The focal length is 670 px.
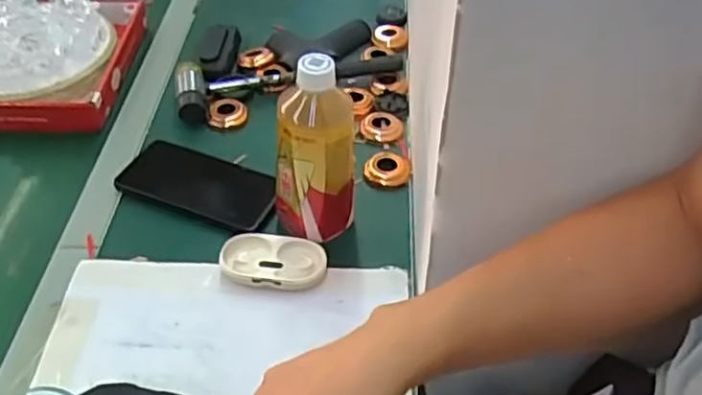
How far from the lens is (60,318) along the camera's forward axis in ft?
1.919

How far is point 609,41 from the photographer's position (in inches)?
14.89

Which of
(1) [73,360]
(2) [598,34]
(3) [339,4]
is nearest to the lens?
(2) [598,34]

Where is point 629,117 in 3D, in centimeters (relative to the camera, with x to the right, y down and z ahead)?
(16.7, -4.8, 40.2)

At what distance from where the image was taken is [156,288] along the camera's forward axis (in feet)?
2.000

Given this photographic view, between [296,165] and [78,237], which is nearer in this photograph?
[296,165]

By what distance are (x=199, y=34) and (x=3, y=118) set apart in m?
0.258

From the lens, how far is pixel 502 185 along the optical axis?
0.442m

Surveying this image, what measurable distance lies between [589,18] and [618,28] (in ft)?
0.056

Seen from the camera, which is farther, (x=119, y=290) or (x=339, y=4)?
(x=339, y=4)

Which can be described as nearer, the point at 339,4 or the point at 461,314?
the point at 461,314

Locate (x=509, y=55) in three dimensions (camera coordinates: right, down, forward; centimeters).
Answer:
(9.1, -8.2, 38.6)

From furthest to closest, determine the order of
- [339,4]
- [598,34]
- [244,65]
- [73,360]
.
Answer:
[339,4] → [244,65] → [73,360] → [598,34]

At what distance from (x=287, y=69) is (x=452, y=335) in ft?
1.691

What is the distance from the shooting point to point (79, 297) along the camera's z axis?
59.5cm

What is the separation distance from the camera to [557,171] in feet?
1.414

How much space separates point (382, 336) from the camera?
0.391 m

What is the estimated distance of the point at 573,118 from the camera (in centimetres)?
40.6

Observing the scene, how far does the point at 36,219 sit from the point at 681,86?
0.589 meters

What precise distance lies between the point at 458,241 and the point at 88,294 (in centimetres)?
33.4

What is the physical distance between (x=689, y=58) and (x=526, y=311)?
0.169 m

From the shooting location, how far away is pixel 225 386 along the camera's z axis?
543 millimetres

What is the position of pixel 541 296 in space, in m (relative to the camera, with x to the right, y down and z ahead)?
(0.109, 0.057, 0.384)
